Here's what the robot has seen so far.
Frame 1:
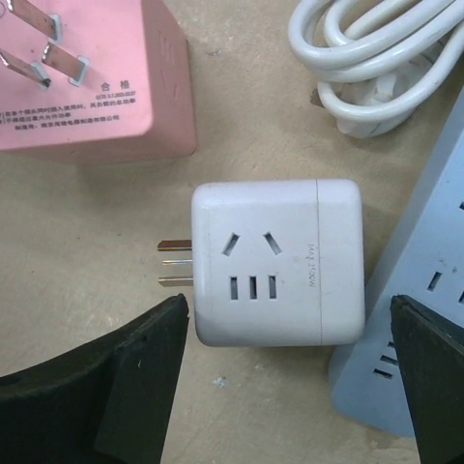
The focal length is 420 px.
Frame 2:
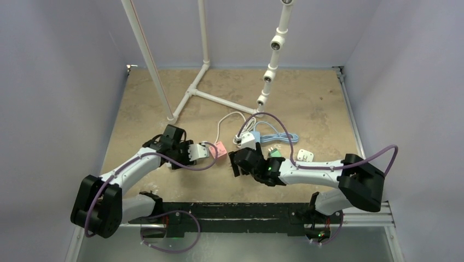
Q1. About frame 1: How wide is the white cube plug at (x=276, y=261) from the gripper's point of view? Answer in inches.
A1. 2.2 inches.

